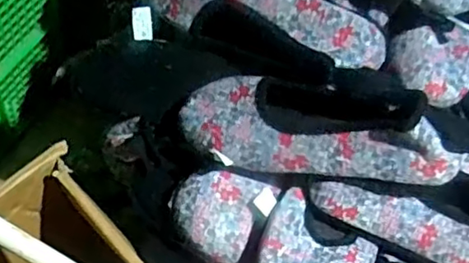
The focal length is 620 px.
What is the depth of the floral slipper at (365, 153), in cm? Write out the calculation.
Edge pixels: (182, 105), (456, 173)
Actual size parallel to the image plane ≈ 26.2 cm
Size in the image = √((456 − 182)² + (173 − 105)²) = 282 px
Distance = focal length × actual size / size in the image = 620 × 26.2 / 282 = 57.6 cm
